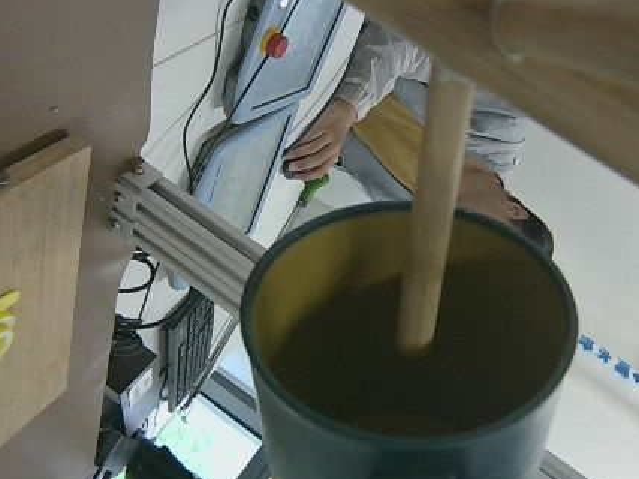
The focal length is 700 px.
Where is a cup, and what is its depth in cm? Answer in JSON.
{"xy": [403, 460], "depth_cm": 13.7}
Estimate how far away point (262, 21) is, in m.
0.81
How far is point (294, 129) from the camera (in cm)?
116.3
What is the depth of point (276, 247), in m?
0.18
